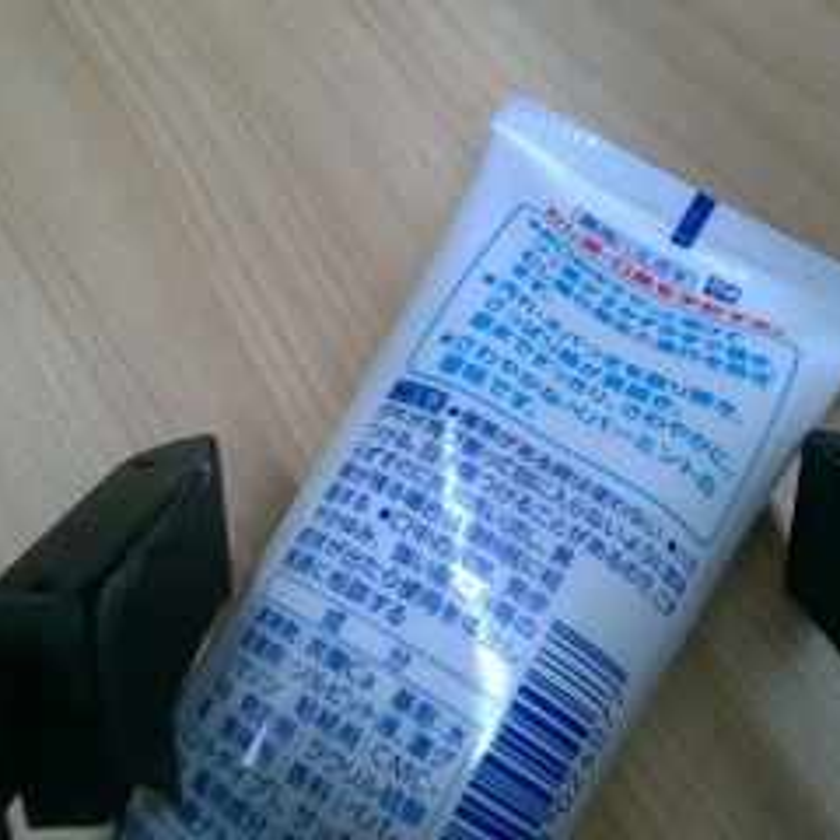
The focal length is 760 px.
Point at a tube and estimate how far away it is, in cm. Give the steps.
Position in the image: (530, 526)
Edge pixels: (320, 462), (669, 655)
Size in pixels = sqrt((669 - 320)^2 + (655 - 462)^2) = 399 px
Real size ≈ 4.8 cm
Depth = focal length * real size / size in pixels = 760 * 4.8 / 399 = 9.1 cm
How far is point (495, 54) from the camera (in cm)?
12.4
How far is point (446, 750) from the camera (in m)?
0.08
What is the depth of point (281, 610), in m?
0.08
